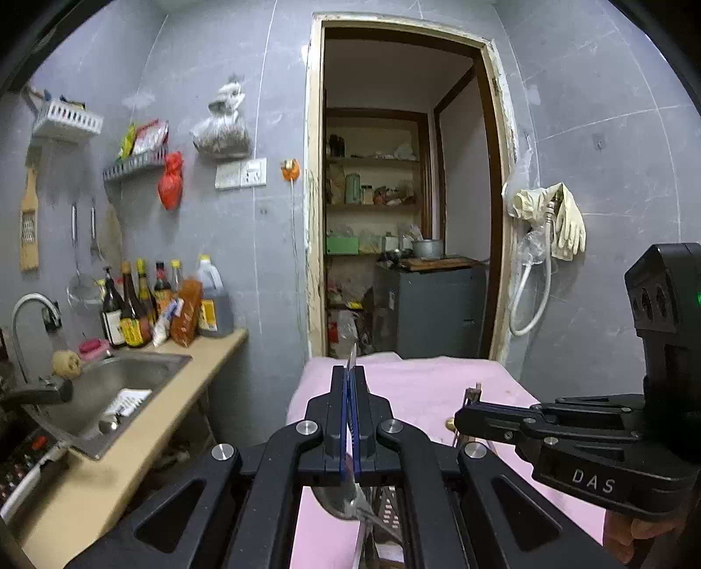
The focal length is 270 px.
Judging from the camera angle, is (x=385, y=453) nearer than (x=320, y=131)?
Yes

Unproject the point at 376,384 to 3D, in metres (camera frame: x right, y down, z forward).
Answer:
(0.061, 0.159, 0.523)

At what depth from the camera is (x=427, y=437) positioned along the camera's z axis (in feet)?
0.235

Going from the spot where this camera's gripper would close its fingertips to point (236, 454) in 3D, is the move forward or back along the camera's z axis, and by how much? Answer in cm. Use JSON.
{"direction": "back", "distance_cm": 6.6}

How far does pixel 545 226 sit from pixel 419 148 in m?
1.532

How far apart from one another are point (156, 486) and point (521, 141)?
1683mm

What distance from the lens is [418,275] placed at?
1207 mm

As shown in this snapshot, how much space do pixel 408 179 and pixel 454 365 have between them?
188.6 cm

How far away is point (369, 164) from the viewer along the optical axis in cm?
196.7

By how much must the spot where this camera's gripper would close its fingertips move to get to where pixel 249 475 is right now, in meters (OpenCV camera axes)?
(-0.027, 0.014, -0.069)

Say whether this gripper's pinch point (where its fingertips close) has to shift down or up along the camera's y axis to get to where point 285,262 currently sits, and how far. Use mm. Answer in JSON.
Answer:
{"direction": "up", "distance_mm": 168}

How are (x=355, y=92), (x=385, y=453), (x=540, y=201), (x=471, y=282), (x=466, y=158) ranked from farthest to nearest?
(x=355, y=92), (x=466, y=158), (x=471, y=282), (x=540, y=201), (x=385, y=453)

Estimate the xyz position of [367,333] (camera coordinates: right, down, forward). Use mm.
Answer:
(148, 195, 1849)

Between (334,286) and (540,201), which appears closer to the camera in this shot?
(540,201)

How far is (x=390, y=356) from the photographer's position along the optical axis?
70.3cm

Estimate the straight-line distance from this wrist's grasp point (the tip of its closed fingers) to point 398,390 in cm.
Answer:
41.1

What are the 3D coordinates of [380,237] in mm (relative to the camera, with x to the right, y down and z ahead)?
(270, -536, 2075)

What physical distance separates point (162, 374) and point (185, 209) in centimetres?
53.1

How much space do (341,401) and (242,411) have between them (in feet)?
3.262

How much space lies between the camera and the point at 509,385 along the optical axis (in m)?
0.503

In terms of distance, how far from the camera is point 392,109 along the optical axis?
1725 mm

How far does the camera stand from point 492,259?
952 mm

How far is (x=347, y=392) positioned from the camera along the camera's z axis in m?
0.101

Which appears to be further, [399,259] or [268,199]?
[399,259]

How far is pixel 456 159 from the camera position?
1494 mm

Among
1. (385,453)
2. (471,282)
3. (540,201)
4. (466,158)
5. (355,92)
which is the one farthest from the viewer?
(355,92)

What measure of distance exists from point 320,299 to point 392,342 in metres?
0.600
